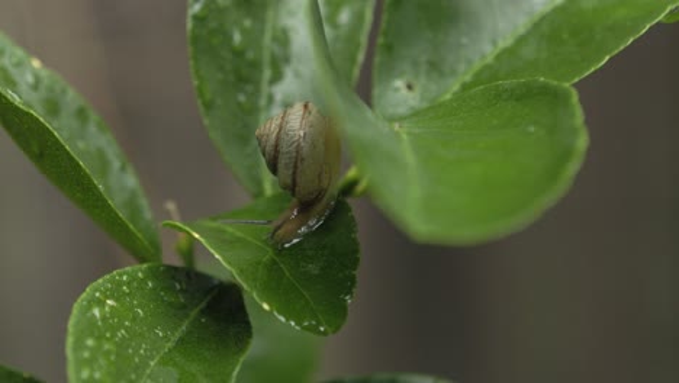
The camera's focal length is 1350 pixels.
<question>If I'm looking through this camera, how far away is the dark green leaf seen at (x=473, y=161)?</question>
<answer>about 203mm</answer>
